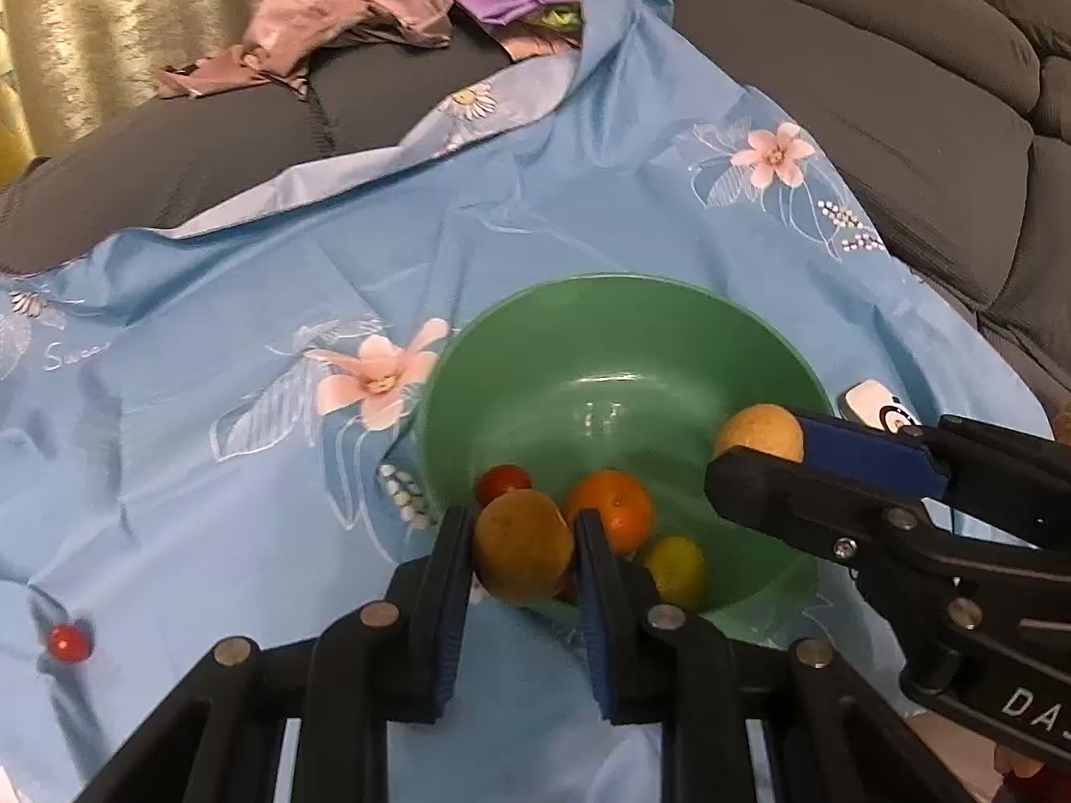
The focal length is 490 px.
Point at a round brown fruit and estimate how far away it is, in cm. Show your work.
Location: (520, 531)
Endpoints: (523, 489), (523, 604)
Size in the image = 604 − 489 = 115 px
Real size ≈ 2.7 cm
Depth = focal length × real size ÷ size in the image = 490 × 2.7 ÷ 115 = 11.5 cm
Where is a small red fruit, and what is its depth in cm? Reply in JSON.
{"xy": [489, 481], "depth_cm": 26.4}
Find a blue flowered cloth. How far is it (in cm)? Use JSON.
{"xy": [160, 444], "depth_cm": 27.9}
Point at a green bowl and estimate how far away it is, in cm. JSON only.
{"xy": [578, 376], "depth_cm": 31.5}
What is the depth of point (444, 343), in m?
0.32
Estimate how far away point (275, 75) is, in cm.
43.2
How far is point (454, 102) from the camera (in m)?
0.50
